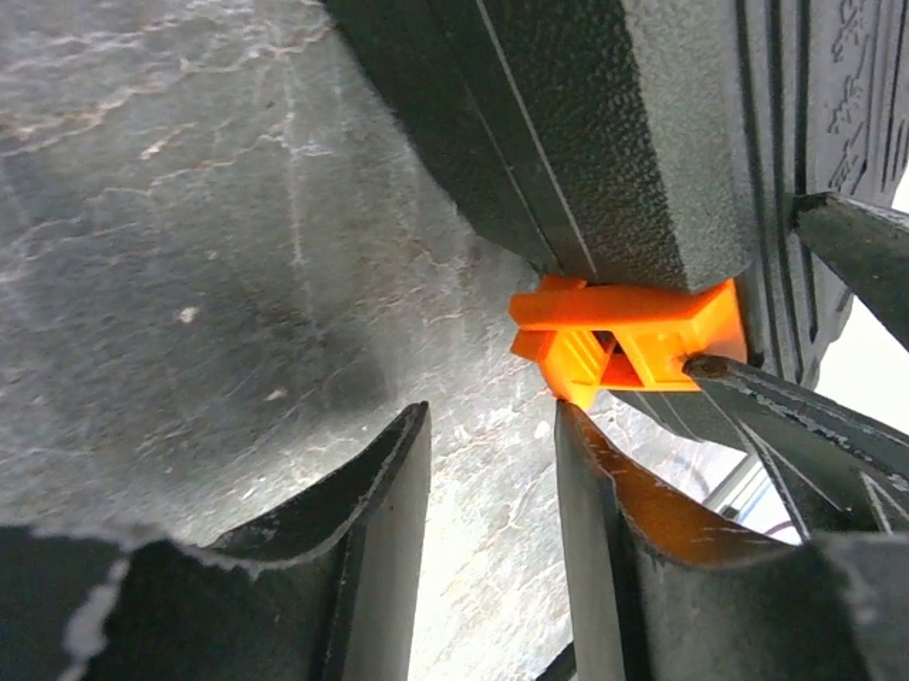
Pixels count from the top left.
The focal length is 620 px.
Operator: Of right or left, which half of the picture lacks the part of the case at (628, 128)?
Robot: left
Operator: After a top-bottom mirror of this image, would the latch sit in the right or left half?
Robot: right
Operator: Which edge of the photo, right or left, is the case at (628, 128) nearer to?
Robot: right
